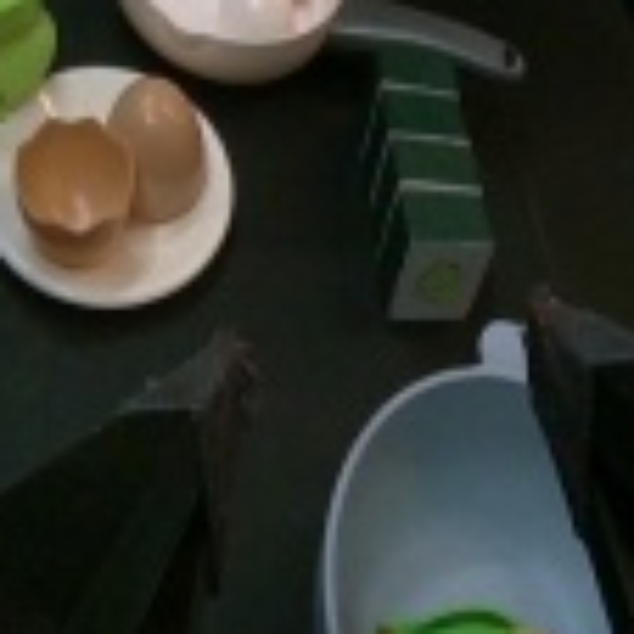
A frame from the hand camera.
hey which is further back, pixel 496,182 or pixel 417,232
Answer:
Pixel 496,182.
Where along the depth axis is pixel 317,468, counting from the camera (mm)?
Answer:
338 mm.
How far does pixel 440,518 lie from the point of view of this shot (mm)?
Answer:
315 mm.
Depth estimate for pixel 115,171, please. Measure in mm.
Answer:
346 mm.
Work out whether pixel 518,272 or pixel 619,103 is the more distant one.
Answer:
Pixel 619,103.
